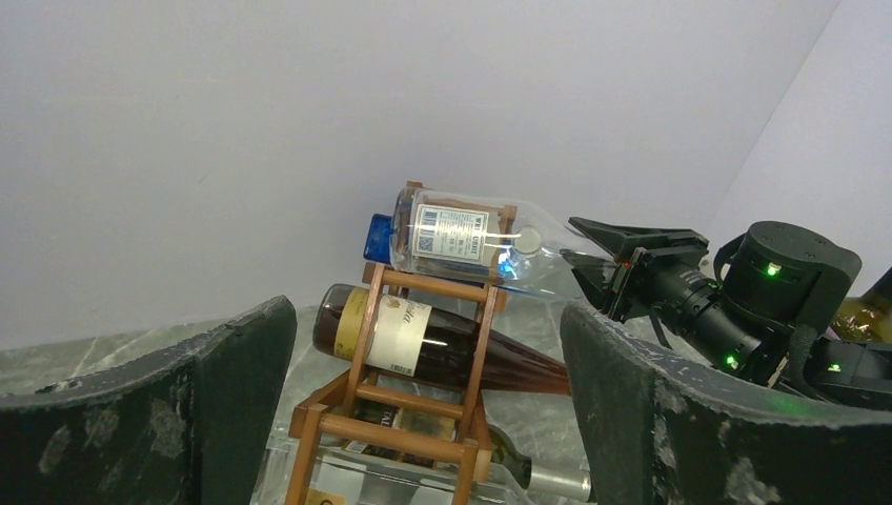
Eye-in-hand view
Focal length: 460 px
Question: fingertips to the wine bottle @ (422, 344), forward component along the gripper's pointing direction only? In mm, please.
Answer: 124

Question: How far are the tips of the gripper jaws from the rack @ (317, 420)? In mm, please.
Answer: 182

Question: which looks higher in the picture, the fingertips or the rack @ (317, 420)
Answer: the fingertips

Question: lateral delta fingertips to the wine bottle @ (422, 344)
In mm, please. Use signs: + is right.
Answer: -16

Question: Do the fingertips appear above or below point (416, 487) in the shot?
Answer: above

